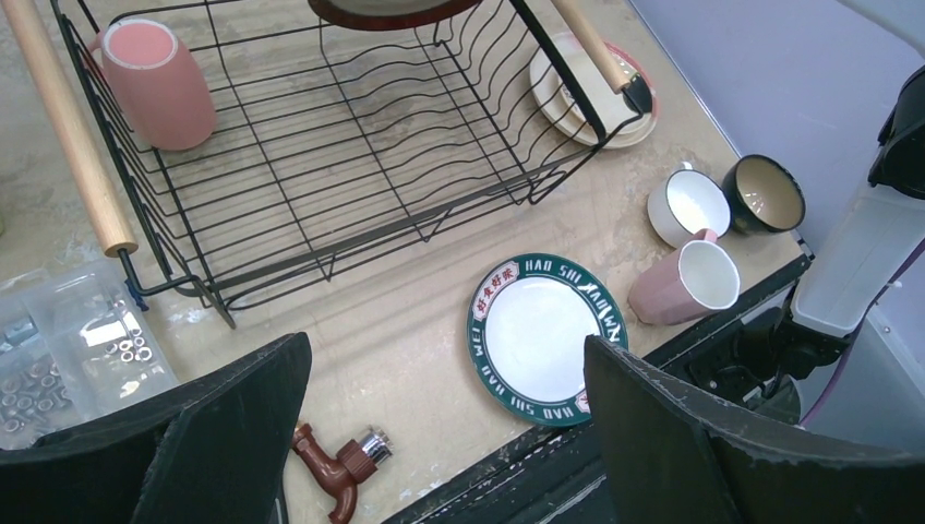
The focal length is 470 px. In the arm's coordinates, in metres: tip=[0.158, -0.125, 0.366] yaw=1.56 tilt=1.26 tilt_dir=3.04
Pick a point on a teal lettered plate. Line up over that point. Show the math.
Teal lettered plate: pixel (544, 305)
Going straight down, the gripper lands at: (364, 427)
Error right in the image ≈ 0.200 m
Error up in the image ≈ 0.144 m
Image right, in the arm's axes = (cos(yaw), sin(yaw)) = (cos(1.56), sin(1.56)) = (0.011, 1.000)
Image up, in the arm's axes = (-sin(yaw), cos(yaw)) = (-1.000, 0.011)
Move = error right × image right + error up × image up = 0.200 × (0.011, 1.000) + 0.144 × (-1.000, 0.011) = (-0.142, 0.202) m
Target = tip + move = (0.158, -0.125) + (-0.142, 0.202) = (0.016, 0.077) m
Length of the move = √((-0.142)² + 0.202²) = 0.247 m
Lined up to begin with (within 0.02 m)? 0.247 ≥ 0.02, so no
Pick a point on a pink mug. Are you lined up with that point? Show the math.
Pink mug: pixel (685, 288)
Going straight down, the gripper lands at: (364, 427)
Error right in the image ≈ 0.318 m
Error up in the image ≈ 0.139 m
Image right, in the arm's axes = (cos(yaw), sin(yaw)) = (cos(1.56), sin(1.56)) = (0.011, 1.000)
Image up, in the arm's axes = (-sin(yaw), cos(yaw)) = (-1.000, 0.011)
Move = error right × image right + error up × image up = 0.318 × (0.011, 1.000) + 0.139 × (-1.000, 0.011) = (-0.136, 0.320) m
Target = tip + move = (0.158, -0.125) + (-0.136, 0.320) = (0.022, 0.195) m
Length of the move = √((-0.136)² + 0.320²) = 0.348 m
Lined up (within 0.02 m)? 0.348 ≥ 0.02, so no
